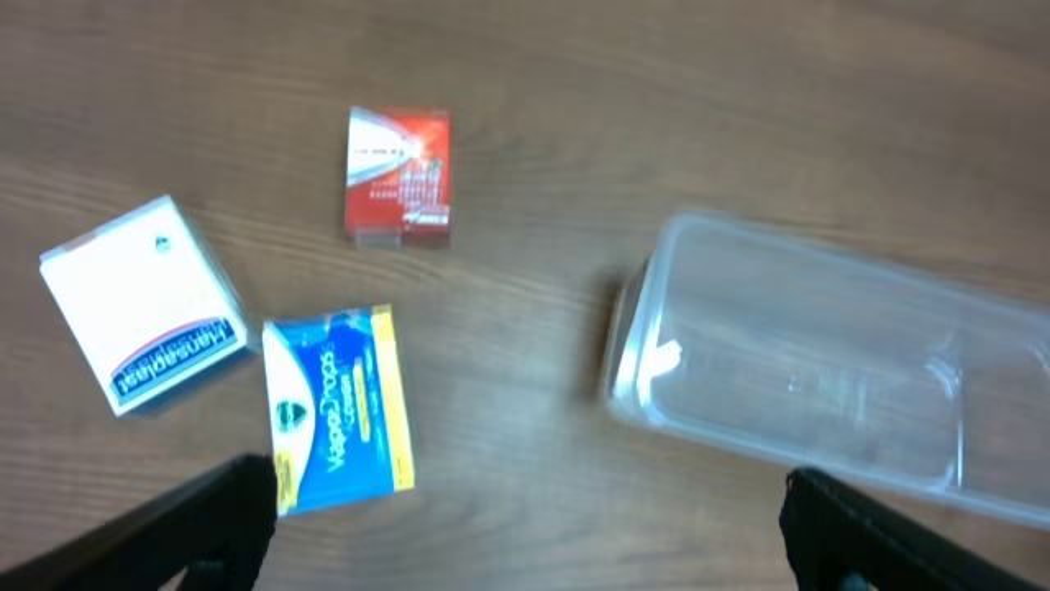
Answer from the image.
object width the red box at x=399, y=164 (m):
0.071
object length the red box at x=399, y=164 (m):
0.101
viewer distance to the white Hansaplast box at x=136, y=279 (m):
0.323
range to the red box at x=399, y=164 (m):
0.375
